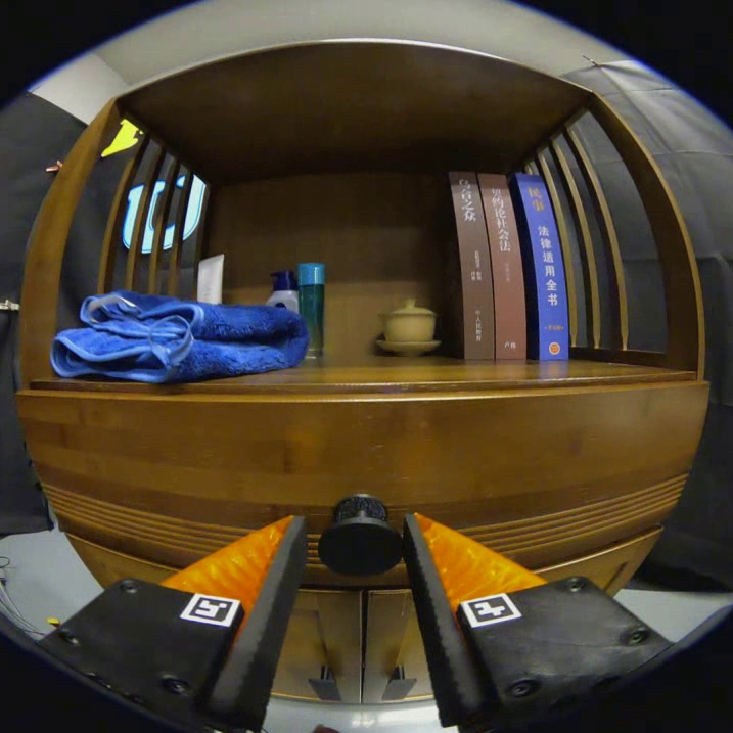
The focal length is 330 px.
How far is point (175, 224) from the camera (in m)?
0.38
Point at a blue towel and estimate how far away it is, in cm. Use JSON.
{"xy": [244, 349], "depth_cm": 22.0}
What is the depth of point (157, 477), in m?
0.16
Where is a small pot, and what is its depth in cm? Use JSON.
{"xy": [408, 323], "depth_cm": 41.1}
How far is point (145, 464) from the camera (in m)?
0.16
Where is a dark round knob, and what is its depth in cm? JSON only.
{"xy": [358, 540], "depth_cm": 12.6}
